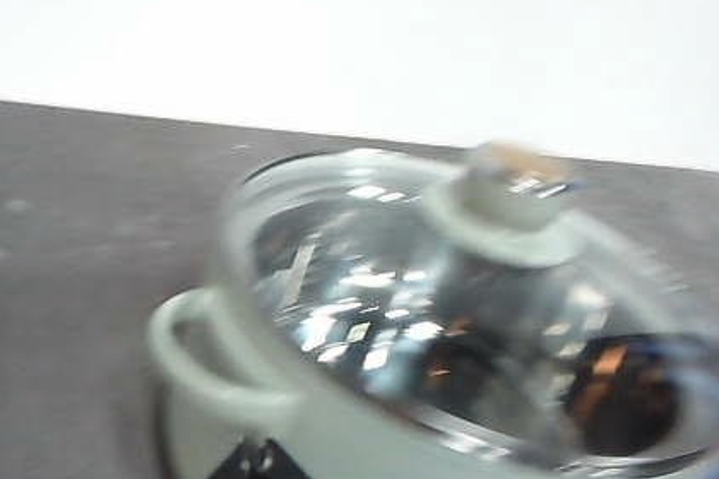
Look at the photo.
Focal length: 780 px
Query: Which side of the lid are the gripper jaws on in the image, right or left?
Result: Left
Query: Camera stays still; the pot seen at (509, 394) moves. Right or left to be horizontally centred?
Result: Left
Query: Would advancing the gripper 10 centimeters along its pointing direction carry the fingertips beyond the point level with the pot seen at (509, 394)?
Result: No
